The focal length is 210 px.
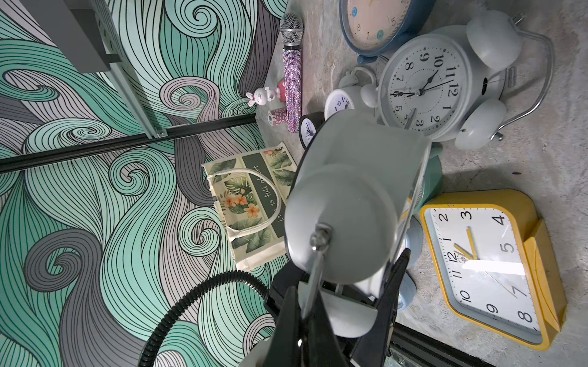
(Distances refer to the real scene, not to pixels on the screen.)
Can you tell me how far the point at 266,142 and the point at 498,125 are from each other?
2.457 ft

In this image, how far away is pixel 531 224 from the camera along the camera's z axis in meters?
0.20

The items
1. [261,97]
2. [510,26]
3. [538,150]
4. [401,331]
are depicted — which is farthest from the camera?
[261,97]

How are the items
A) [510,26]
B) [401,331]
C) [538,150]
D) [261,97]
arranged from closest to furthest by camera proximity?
1. [510,26]
2. [538,150]
3. [401,331]
4. [261,97]

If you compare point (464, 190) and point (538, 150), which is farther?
point (464, 190)

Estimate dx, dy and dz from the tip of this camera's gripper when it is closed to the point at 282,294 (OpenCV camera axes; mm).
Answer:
(-14, 37, 77)

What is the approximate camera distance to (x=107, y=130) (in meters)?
0.67

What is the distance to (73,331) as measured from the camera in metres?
0.61

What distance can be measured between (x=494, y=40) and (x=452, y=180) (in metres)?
0.15

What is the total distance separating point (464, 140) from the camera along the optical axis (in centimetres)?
20.3

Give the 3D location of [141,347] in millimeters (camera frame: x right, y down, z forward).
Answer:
(-505, 496, 658)

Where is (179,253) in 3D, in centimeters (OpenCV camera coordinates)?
(-43.1, 24.3, 74.5)

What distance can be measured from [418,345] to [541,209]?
34.1 cm

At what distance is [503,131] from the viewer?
0.699 ft

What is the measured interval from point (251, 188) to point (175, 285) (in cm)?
45.5

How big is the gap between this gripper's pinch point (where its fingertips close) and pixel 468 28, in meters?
0.24

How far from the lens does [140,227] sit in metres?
0.72

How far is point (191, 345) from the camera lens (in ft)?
2.31

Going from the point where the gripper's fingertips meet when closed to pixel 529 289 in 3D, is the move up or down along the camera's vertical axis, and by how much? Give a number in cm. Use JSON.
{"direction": "down", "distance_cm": 4.8}

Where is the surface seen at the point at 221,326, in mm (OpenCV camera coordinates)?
(-281, 491, 745)

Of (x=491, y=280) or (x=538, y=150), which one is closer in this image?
(x=538, y=150)

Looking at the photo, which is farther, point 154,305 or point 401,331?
point 154,305

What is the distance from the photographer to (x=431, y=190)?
10.91 inches

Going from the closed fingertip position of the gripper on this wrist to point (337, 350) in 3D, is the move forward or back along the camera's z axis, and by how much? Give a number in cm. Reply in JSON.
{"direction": "back", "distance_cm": 3.4}

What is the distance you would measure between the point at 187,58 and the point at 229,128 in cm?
36.6

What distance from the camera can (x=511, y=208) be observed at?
0.20 metres

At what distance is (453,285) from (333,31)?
429 millimetres
